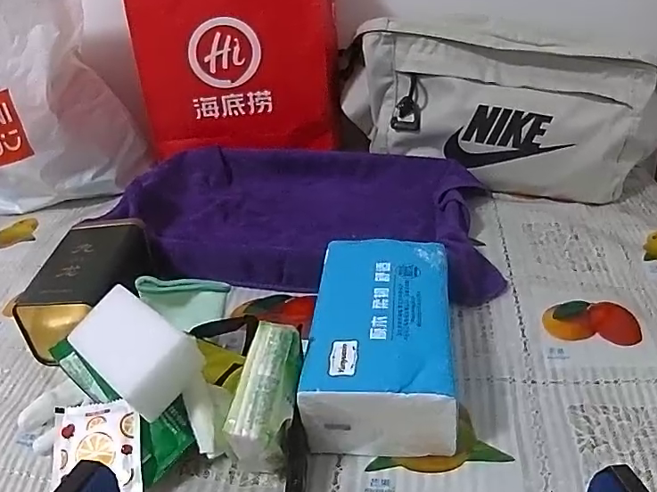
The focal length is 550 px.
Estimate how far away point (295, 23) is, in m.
0.541
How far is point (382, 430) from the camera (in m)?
0.311
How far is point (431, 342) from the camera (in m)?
0.318
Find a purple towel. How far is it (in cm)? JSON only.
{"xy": [225, 215], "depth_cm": 55.8}
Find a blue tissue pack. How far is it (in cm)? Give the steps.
Pixel: (379, 372)
Endpoints: (308, 348), (451, 348)
Size in the image = 451 - 308 = 143 px
Actual size ~ 8.3 cm
Depth = focal length * actual size / size in the image = 550 * 8.3 / 143 = 31.9 cm
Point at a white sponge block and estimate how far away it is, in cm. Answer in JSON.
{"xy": [131, 348], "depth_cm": 29.1}
